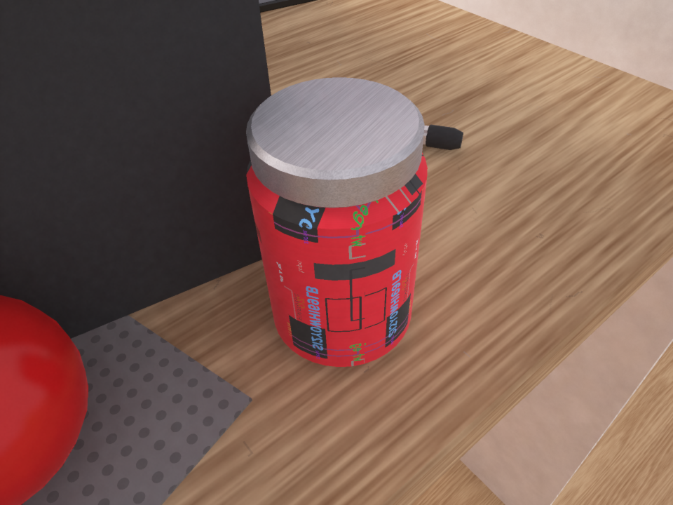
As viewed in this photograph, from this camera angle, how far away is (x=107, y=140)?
199mm

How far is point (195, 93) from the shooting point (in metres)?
0.205

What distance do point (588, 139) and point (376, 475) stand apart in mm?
264

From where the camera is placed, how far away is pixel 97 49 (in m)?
0.178

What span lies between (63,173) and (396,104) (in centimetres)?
12.5

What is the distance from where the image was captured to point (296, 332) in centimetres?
22.2

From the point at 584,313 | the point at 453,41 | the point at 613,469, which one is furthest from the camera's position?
the point at 613,469

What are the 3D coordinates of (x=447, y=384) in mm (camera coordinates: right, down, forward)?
(48, 57, 230)

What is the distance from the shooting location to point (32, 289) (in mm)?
223

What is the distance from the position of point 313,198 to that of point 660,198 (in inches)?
9.50

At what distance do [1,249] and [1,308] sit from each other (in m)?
0.036

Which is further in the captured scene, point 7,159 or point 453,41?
point 453,41

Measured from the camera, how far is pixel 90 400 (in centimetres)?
22.8

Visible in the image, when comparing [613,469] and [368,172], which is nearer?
[368,172]

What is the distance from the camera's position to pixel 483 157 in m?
0.340

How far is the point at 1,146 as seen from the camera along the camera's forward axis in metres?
0.182

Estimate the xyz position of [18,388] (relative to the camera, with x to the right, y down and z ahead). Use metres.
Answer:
(-0.099, 0.042, 0.166)

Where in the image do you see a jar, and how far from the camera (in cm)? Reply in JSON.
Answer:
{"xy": [338, 214], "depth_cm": 17.1}
